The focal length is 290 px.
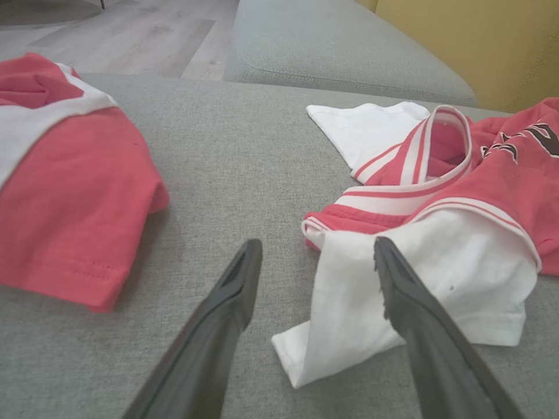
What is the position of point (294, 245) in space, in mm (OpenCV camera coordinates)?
(9, 22, 171)

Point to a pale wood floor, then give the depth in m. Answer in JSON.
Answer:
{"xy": [117, 35], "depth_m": 1.626}

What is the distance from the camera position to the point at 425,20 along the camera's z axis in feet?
2.928

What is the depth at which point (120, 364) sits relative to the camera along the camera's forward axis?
0.409ft

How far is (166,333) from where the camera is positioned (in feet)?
0.438

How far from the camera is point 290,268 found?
160mm

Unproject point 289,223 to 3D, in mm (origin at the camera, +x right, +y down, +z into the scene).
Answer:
(7, 9, 183)

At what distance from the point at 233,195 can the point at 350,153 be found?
4.15 inches

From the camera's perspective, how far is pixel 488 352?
0.436 ft

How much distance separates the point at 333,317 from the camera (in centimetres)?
11.0

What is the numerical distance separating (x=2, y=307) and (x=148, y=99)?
0.725 feet

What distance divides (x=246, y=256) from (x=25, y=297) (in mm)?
122

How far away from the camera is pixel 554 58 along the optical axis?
19.16 inches

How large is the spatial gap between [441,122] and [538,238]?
10.2 centimetres

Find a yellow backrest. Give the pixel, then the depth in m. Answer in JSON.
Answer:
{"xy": [525, 46], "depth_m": 0.517}

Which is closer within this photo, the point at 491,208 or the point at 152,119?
the point at 491,208

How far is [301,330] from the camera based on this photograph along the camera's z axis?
5.10 inches

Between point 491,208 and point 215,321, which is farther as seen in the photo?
point 491,208
